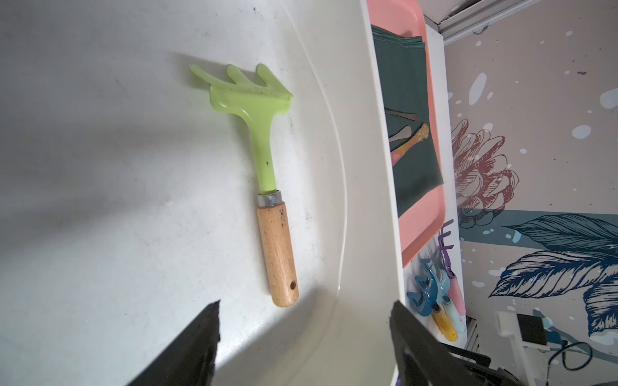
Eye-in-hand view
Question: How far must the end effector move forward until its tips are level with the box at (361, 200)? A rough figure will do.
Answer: Roughly 4 inches.

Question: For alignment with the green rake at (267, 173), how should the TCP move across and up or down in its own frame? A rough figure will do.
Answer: Just 1 inch to the left and 1 inch up.

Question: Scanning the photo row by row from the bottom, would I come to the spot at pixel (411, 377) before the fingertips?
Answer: Yes.

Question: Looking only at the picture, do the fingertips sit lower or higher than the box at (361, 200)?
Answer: In the picture, the fingertips appear lower than the box at (361, 200).

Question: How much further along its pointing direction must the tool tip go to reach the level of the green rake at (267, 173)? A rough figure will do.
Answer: That'd be 4 inches.

